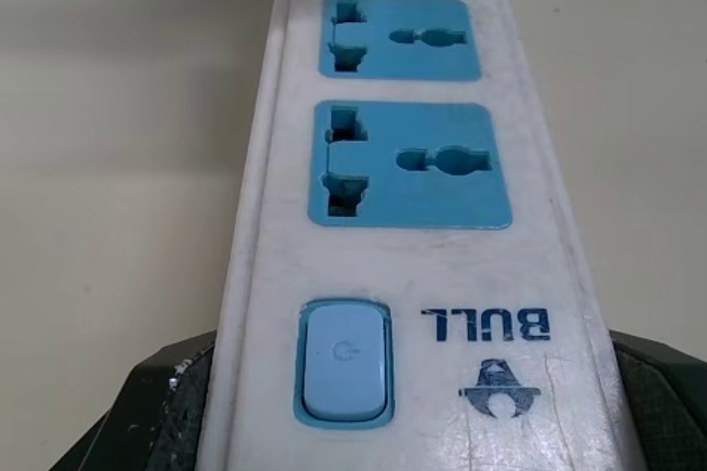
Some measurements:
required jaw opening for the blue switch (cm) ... 1
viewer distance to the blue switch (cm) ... 8
